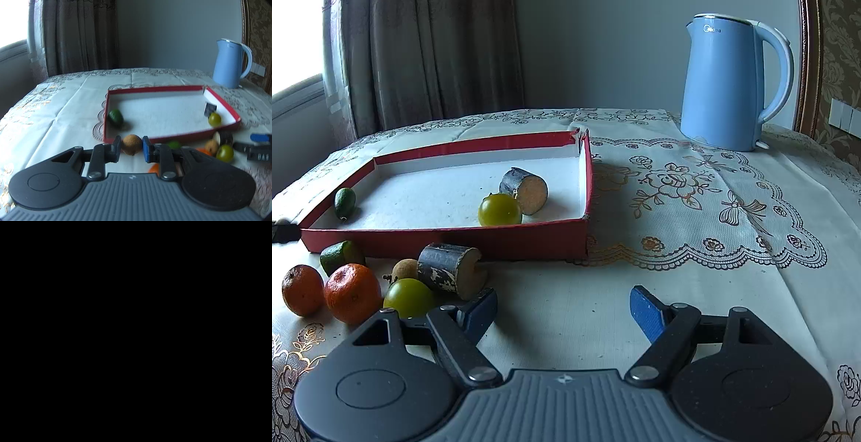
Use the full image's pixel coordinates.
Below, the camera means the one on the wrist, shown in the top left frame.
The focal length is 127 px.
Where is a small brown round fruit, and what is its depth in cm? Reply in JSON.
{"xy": [132, 144], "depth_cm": 12.9}
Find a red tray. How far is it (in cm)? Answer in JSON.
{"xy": [170, 138], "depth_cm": 19.4}
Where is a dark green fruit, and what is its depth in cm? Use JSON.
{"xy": [116, 117], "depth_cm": 24.8}
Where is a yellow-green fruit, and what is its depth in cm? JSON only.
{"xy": [214, 119], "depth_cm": 23.4}
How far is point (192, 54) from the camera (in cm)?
103.3
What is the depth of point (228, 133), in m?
0.189
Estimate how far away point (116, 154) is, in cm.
9.7
